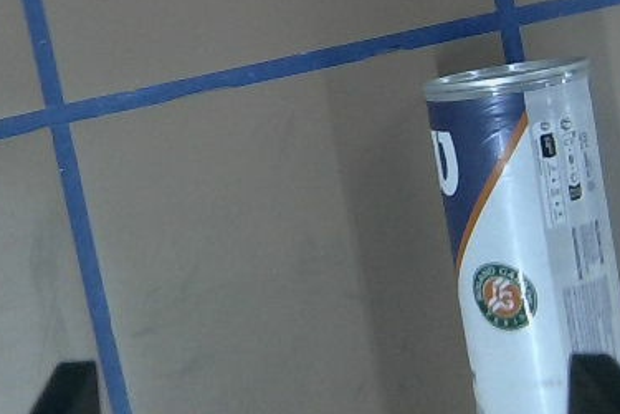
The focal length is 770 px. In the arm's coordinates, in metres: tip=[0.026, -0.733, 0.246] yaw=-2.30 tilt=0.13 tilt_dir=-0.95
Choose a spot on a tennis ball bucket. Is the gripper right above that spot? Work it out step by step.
Tennis ball bucket: pixel (529, 279)
Going straight down, the gripper lands at: (286, 221)
Gap right in the picture ≈ 0.102 m
Gap up in the picture ≈ -0.017 m
Picture right, in the arm's axes = (cos(yaw), sin(yaw)) = (cos(-2.30), sin(-2.30)) = (-0.666, -0.746)
Picture up, in the arm's axes = (-sin(yaw), cos(yaw)) = (0.746, -0.666)
Move = gap right × picture right + gap up × picture up = 0.102 × (-0.666, -0.746) + (-0.017) × (0.746, -0.666) = (-0.081, -0.065) m
Goal = tip + move = (0.026, -0.733) + (-0.081, -0.065) = (-0.055, -0.798) m
Length of the move = √((-0.081)² + (-0.065)²) = 0.104 m
Lined up (within 0.02 m)? 0.104 ≥ 0.02, so no
